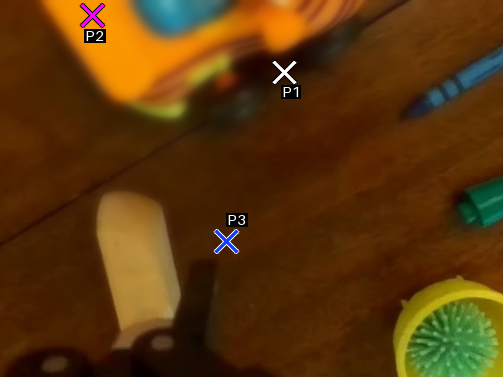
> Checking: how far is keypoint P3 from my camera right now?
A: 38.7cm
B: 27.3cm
B: 27.3cm
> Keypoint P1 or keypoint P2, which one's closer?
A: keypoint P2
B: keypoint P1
A: keypoint P2
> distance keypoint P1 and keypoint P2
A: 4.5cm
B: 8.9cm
B: 8.9cm
